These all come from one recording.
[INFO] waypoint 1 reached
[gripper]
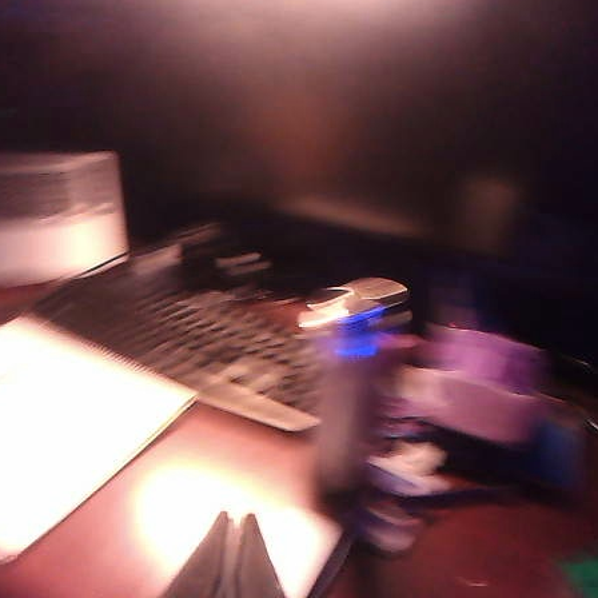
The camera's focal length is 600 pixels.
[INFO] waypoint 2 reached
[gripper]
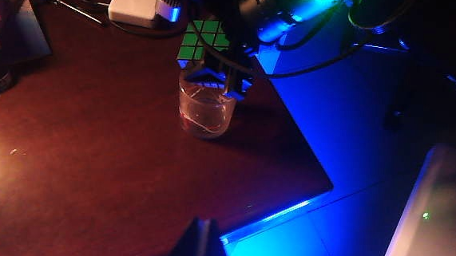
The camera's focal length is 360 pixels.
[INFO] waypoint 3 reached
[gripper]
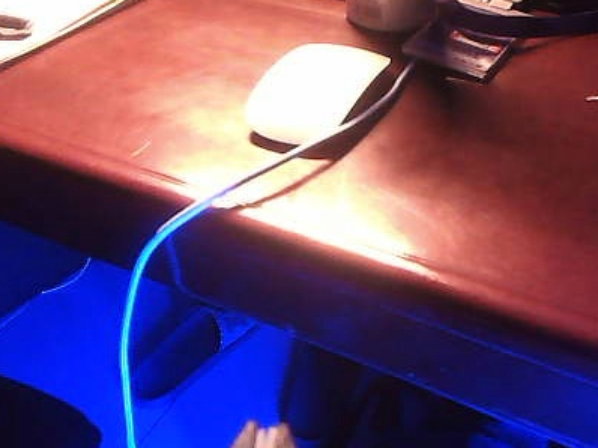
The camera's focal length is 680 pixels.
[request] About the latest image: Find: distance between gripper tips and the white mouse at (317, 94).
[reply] roughly 29.5 centimeters
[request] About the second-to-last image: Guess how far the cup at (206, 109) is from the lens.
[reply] Estimated at 46.0 centimeters.
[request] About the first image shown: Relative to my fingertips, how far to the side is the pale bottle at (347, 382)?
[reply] About 5.1 centimeters right, I think.
